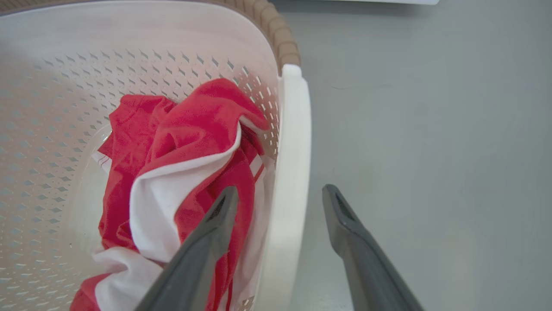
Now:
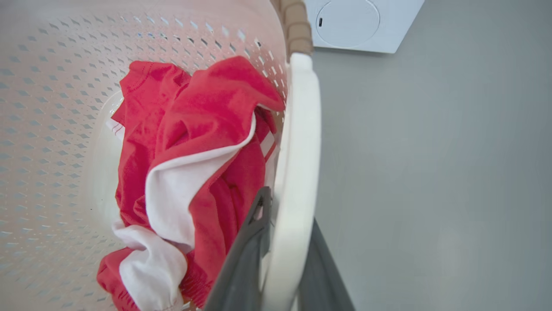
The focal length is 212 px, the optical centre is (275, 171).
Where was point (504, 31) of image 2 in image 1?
out of view
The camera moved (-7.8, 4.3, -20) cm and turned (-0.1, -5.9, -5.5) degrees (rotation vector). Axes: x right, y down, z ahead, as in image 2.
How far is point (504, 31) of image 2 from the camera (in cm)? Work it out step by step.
In image 1: out of view, so can't triangulate
Depth by eye ≈ 25.1 cm
